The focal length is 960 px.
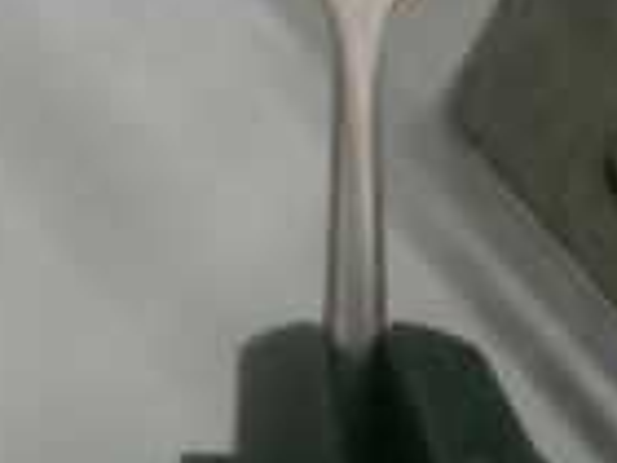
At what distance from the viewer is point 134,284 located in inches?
7.61

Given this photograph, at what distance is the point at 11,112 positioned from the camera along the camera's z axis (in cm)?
20.1

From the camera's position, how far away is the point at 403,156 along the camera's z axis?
0.209m

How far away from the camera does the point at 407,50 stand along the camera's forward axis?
8.55 inches

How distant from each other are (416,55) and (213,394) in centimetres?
8.7

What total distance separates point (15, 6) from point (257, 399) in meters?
0.152

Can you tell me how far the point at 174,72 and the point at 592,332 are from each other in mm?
104

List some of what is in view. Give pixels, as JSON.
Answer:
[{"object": "slim silver fork", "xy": [350, 138]}]

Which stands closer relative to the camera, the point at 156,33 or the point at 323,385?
the point at 323,385

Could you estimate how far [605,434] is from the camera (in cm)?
19.6

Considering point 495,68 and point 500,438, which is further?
point 495,68

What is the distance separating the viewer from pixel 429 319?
19.9 cm

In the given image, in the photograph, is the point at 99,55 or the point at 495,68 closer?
the point at 495,68

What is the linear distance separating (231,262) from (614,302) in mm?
80

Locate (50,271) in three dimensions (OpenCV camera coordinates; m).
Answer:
(-0.052, 0.008, 0.192)

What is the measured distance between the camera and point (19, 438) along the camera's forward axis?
0.181m

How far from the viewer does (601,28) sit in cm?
15.4

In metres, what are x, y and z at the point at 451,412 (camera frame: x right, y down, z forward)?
(0.012, 0.015, 0.080)
